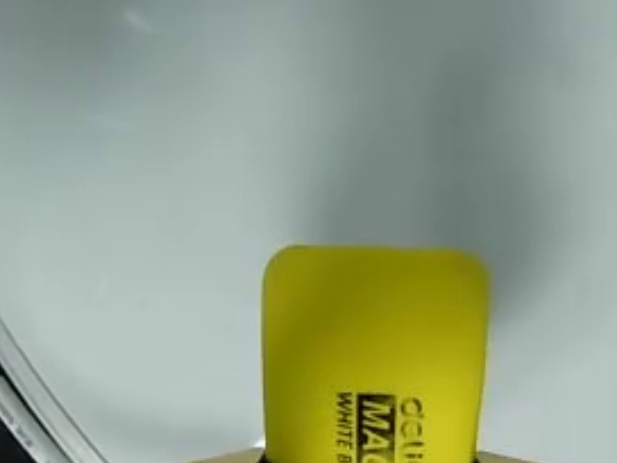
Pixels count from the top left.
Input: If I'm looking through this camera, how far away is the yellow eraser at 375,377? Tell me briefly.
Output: The distance between the lens and the yellow eraser at 375,377 is 9.0 centimeters.
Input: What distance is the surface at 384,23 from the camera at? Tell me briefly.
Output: The range from the camera to the surface at 384,23 is 18.8 centimeters.
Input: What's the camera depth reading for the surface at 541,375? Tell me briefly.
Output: From the viewpoint of this photo, the surface at 541,375 is 17.2 centimeters away.
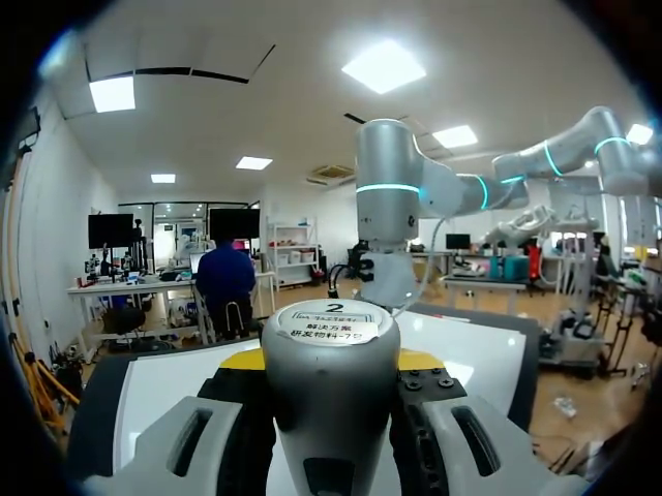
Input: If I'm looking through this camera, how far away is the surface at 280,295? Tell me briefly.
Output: The distance between the lens and the surface at 280,295 is 433.7 centimeters.
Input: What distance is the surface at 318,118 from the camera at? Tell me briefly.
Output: The range from the camera to the surface at 318,118 is 239.2 centimeters.
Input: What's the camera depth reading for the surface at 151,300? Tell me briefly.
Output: From the viewpoint of this photo, the surface at 151,300 is 332.3 centimeters away.
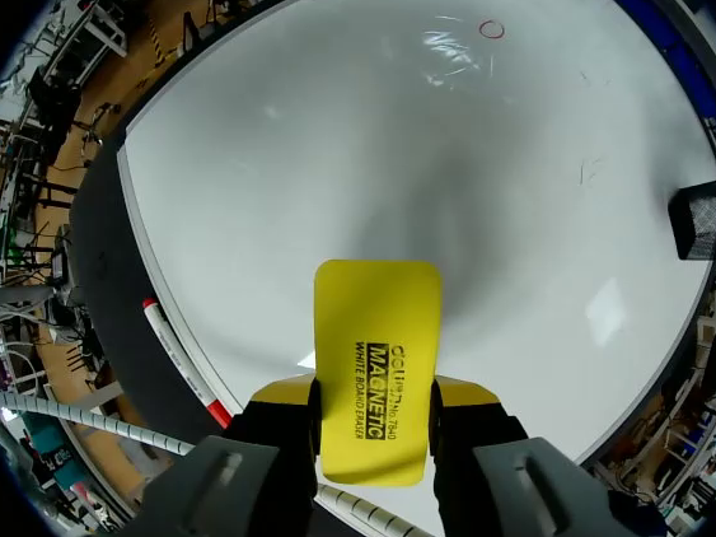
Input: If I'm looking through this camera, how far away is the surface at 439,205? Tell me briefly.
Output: The distance between the lens and the surface at 439,205 is 16.2 centimeters.
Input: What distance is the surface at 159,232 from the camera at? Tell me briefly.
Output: The range from the camera to the surface at 159,232 is 18.1 centimeters.
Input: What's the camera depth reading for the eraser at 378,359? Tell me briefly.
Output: From the viewpoint of this photo, the eraser at 378,359 is 9.2 centimeters away.
